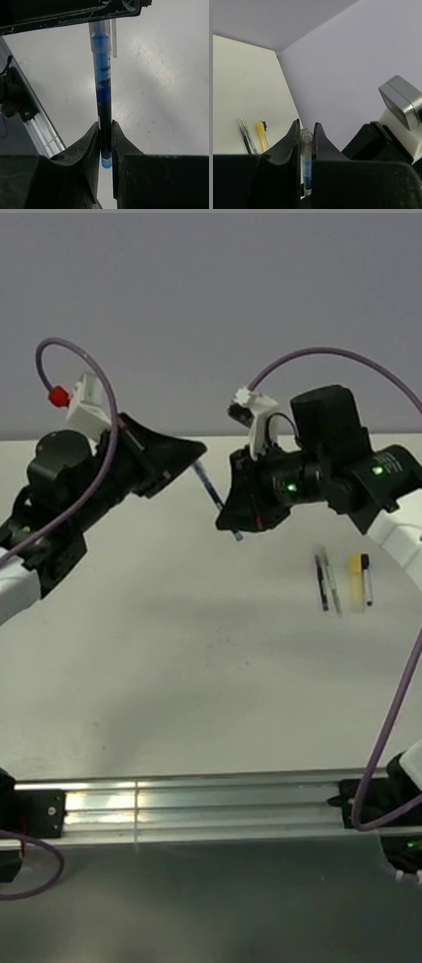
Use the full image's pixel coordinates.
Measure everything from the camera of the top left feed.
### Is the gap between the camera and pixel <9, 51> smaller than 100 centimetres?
Yes.

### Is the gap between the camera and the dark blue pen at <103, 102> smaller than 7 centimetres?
No.

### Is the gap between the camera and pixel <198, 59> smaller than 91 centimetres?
Yes.

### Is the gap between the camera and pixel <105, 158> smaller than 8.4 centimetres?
No.

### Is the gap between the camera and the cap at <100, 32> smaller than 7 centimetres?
No.

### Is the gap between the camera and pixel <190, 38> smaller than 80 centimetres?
Yes.

